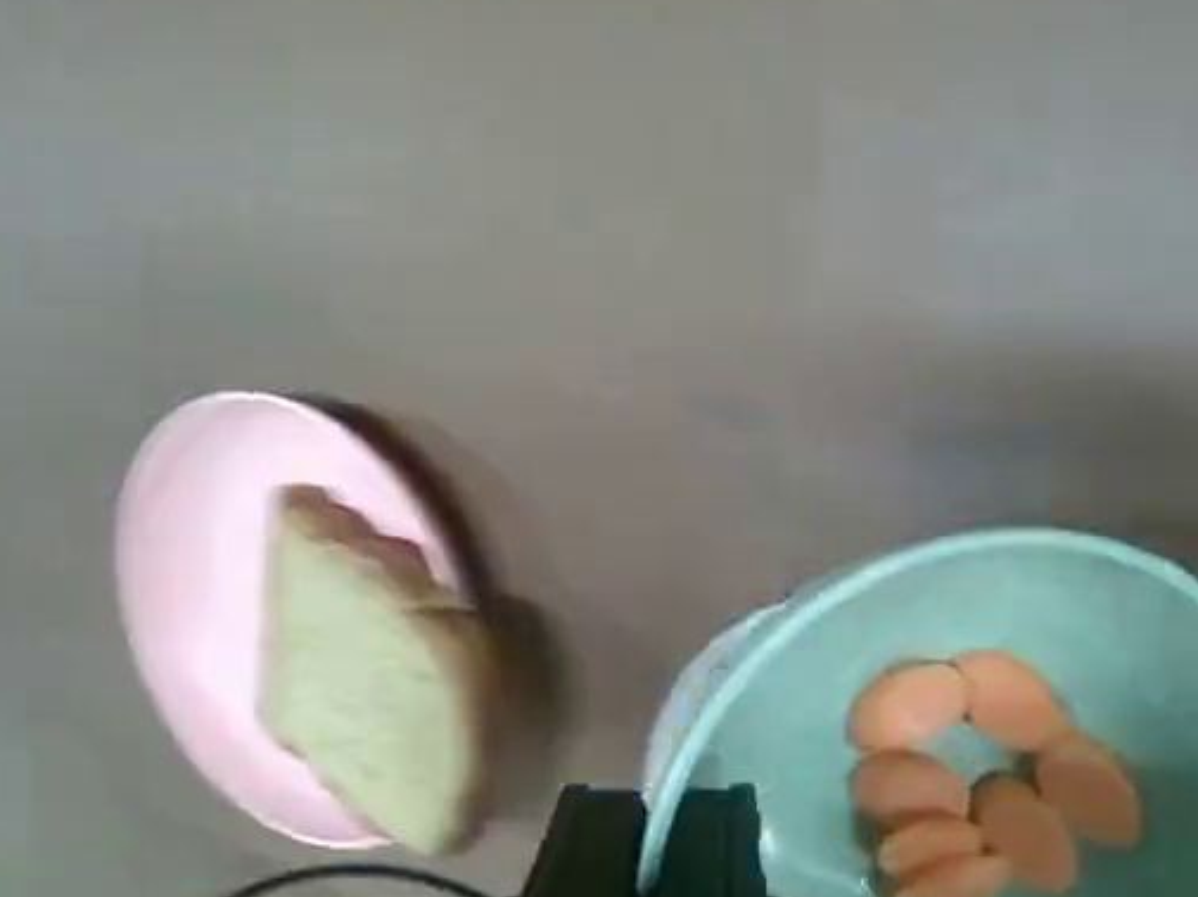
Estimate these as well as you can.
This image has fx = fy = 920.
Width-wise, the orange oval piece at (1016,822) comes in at 1.4 cm.
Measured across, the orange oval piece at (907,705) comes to 2.3 cm.
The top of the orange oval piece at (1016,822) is 10.6 cm above the table.
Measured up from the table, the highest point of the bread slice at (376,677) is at 5.1 cm.
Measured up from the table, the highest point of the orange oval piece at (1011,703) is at 10.2 cm.
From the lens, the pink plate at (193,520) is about 41.4 cm away.
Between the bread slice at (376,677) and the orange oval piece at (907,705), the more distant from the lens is the bread slice.
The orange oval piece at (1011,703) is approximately 1.7 cm in width.
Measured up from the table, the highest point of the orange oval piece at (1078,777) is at 10.5 cm.
